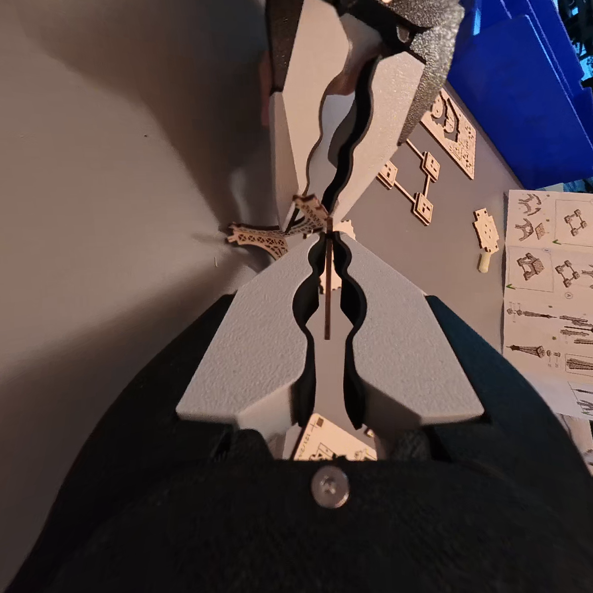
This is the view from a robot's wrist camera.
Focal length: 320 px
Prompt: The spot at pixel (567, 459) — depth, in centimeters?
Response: 5.5 cm

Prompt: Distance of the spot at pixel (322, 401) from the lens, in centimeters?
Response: 20.7 cm

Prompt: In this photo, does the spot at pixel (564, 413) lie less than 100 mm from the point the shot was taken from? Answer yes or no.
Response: no

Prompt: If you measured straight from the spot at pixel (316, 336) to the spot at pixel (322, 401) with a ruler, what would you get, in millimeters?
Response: 40 mm

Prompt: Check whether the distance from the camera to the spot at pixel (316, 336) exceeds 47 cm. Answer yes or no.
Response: no

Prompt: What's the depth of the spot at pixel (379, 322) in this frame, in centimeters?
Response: 8.4 cm

